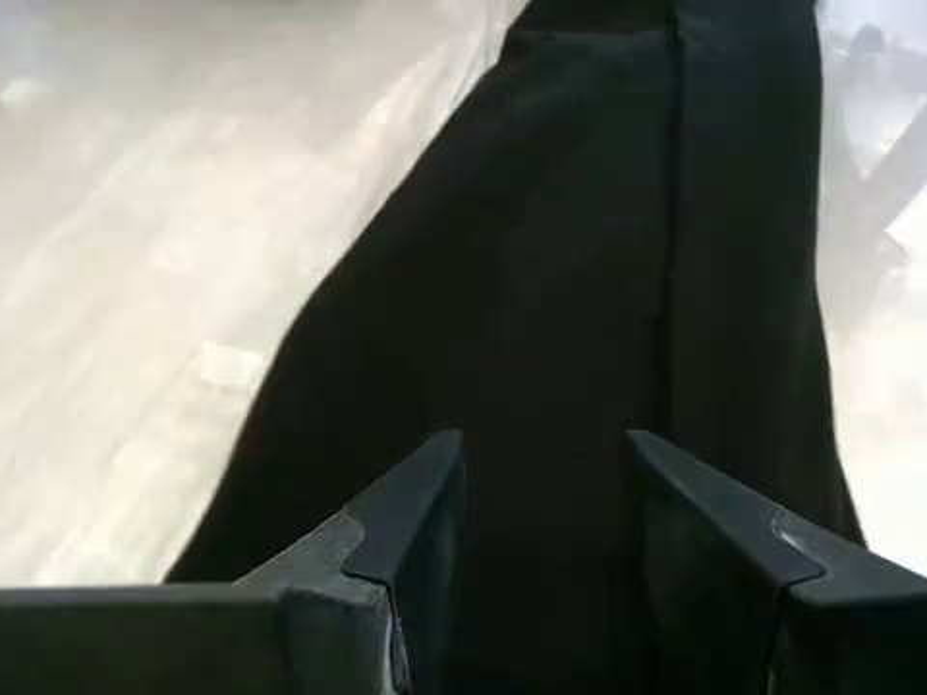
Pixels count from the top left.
Q: Is my end effector aligned on the dark cloth at pixel [595, 253] inside 0.02 meters?
A: no
Q: what depth is the dark cloth at pixel [595, 253] at
In m, please. Round it.
A: around 0.21 meters
